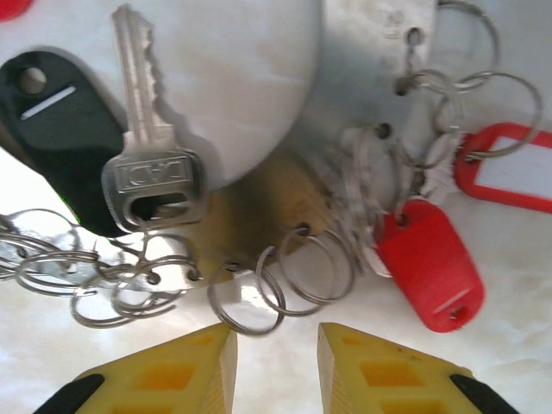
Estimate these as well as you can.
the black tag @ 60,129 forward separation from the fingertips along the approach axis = 1.3 centimeters
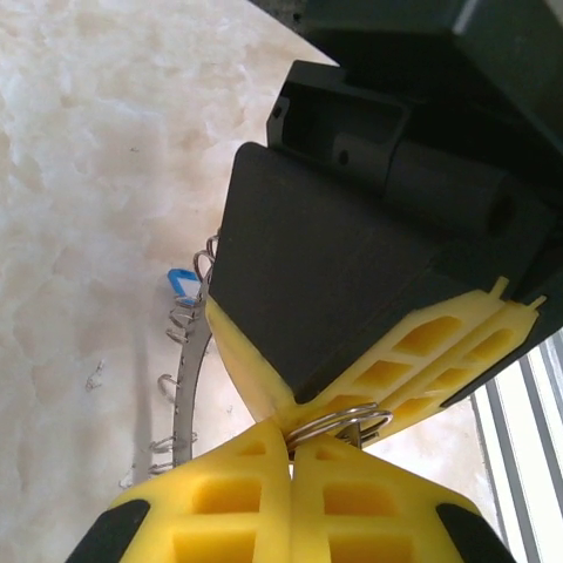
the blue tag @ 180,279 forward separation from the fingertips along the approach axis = 17.0 centimeters
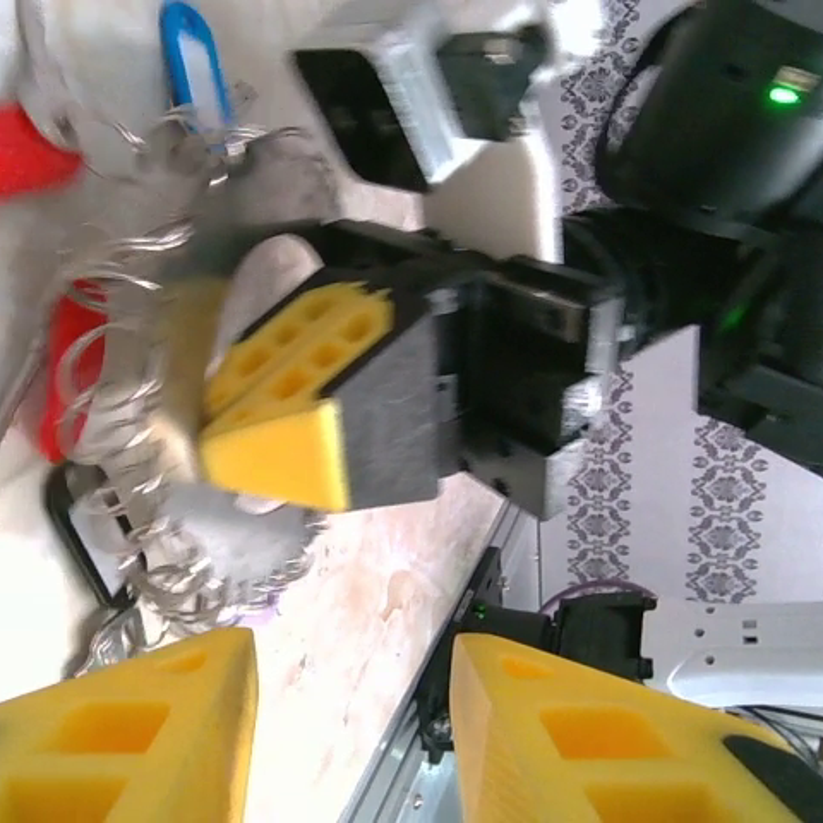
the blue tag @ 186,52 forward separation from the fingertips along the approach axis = 17.6 centimeters
